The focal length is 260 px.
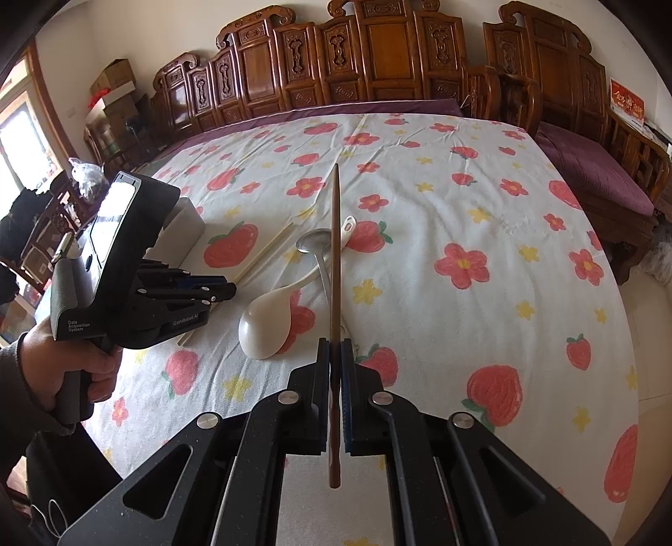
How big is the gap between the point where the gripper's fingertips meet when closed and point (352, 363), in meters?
0.03

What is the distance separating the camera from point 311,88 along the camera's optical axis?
1022mm

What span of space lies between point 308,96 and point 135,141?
1.32 meters

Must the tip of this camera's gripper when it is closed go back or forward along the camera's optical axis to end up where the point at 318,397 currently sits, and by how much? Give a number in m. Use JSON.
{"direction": "back", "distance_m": 0.047}

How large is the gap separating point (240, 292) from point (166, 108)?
2.00 meters

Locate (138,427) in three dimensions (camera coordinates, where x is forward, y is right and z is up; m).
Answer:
(0.179, -0.203, -0.149)

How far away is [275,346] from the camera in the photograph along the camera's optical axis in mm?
204

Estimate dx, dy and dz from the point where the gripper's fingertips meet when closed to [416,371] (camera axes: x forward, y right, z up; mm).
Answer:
(50, 61, -29)

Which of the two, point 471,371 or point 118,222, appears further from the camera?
point 471,371

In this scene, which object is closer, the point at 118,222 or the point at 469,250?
the point at 118,222

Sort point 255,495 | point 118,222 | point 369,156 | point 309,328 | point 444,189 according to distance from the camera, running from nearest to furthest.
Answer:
point 255,495, point 118,222, point 309,328, point 444,189, point 369,156

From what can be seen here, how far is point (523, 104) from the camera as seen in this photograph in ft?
1.58

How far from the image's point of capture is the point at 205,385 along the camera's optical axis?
0.661 ft

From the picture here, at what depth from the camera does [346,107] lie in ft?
3.10

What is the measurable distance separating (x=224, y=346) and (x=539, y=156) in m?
0.60

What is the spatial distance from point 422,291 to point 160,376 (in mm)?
275

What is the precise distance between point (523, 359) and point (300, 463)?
0.623 ft

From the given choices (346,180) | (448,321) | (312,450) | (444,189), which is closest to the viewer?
(312,450)

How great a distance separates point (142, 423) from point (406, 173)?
45.4 centimetres

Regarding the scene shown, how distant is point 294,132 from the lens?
535 mm

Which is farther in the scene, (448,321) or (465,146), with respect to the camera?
(465,146)

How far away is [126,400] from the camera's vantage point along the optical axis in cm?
19.9

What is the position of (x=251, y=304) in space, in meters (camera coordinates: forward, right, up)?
(0.221, -0.073, -0.019)

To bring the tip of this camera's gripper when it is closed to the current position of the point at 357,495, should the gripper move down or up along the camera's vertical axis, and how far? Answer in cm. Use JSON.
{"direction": "down", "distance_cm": 10.7}

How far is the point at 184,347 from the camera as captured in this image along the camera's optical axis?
0.23 m

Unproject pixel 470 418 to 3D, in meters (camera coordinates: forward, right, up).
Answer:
(0.064, 0.042, -0.042)

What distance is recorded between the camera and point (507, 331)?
17.9 cm
